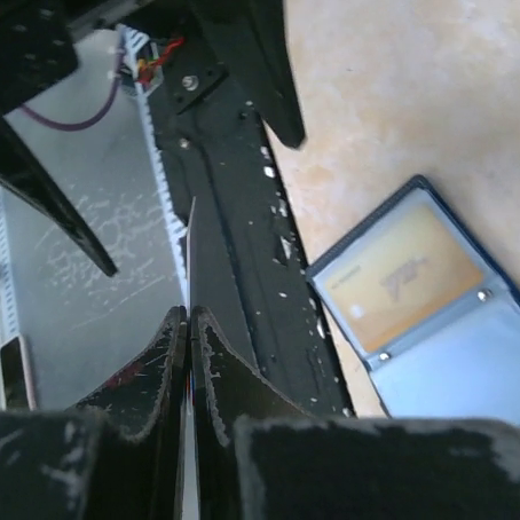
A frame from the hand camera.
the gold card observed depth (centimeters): 29.7
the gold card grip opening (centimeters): 8.5
